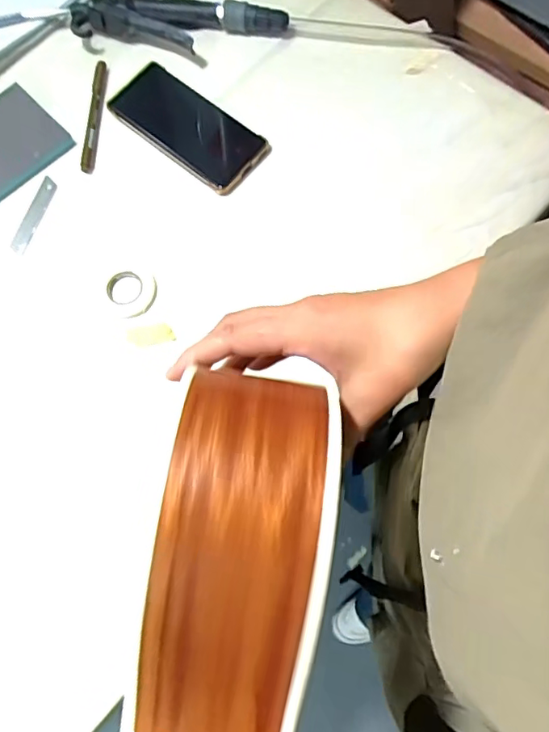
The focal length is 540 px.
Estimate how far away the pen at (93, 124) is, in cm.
56.9
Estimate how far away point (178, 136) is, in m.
0.557
